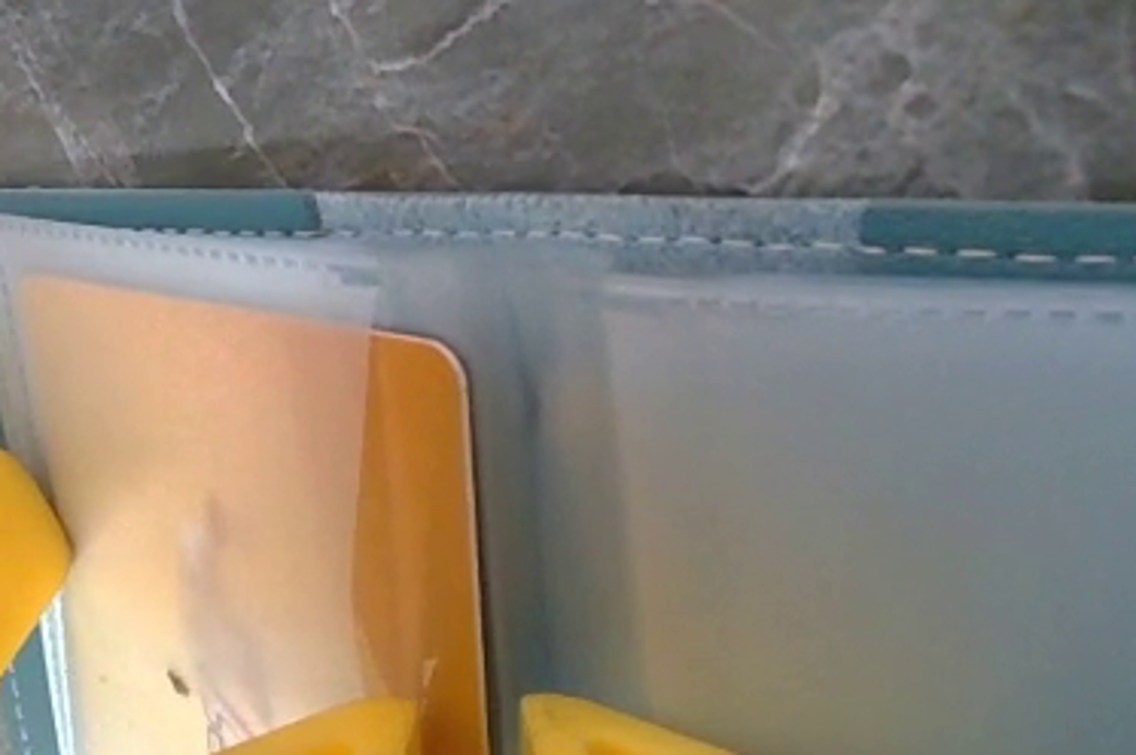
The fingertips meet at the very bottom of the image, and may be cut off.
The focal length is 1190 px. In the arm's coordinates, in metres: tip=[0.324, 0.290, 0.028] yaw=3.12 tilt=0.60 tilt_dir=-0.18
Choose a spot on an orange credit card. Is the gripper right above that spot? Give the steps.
Orange credit card: pixel (433, 494)
Where the gripper would land: (478, 740)
Gap right in the picture ≈ -0.005 m
Gap up in the picture ≈ 0.020 m
Picture right, in the arm's axes = (cos(yaw), sin(yaw)) = (cos(3.12), sin(3.12)) = (-1.000, 0.022)
Picture up, in the arm's axes = (-sin(yaw), cos(yaw)) = (-0.022, -1.000)
Move = gap right · picture right + gap up · picture up = -0.005 · (-1.000, 0.022) + 0.020 · (-0.022, -1.000) = (0.005, -0.020) m
Goal = tip + move = (0.324, 0.290) + (0.005, -0.020) = (0.329, 0.270) m
Distance to move = √(0.005² + (-0.020)²) = 0.021 m
Lined up (within 0.02 m)? 0.021 ≥ 0.02, so no
